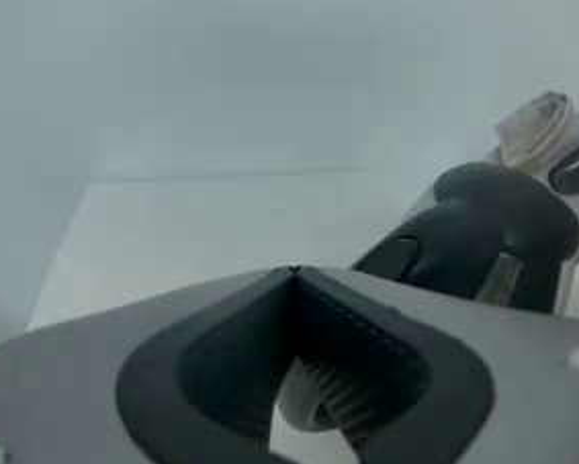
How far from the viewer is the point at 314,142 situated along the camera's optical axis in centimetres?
53.4

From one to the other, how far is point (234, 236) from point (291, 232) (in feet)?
0.27

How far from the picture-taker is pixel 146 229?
42.2 centimetres

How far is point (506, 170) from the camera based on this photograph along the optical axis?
16.5cm

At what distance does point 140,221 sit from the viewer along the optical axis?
17.02 inches

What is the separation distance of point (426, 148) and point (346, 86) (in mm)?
254

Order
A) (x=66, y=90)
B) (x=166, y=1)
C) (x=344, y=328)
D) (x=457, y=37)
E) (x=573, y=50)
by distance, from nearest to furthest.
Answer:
(x=344, y=328), (x=166, y=1), (x=66, y=90), (x=457, y=37), (x=573, y=50)

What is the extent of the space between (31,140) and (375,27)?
608mm

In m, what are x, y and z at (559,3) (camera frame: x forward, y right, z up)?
(0.448, 0.665, 0.487)

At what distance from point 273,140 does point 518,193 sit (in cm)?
42.0

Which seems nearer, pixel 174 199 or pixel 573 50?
pixel 174 199

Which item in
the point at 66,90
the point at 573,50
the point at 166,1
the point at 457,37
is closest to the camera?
the point at 166,1

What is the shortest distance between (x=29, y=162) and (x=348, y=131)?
57.2 centimetres

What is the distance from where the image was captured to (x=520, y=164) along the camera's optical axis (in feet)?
0.71

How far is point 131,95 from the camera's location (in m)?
0.41

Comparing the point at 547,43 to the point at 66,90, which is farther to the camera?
the point at 547,43

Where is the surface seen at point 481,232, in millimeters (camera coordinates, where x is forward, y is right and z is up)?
(139, 92, -5)

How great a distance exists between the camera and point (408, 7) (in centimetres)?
39.9

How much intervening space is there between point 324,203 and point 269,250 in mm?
145

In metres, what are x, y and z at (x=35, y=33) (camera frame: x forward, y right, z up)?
(0.309, -0.378, 0.252)

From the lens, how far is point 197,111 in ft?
1.47

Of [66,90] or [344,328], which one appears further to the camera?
[66,90]

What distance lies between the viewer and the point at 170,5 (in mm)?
331
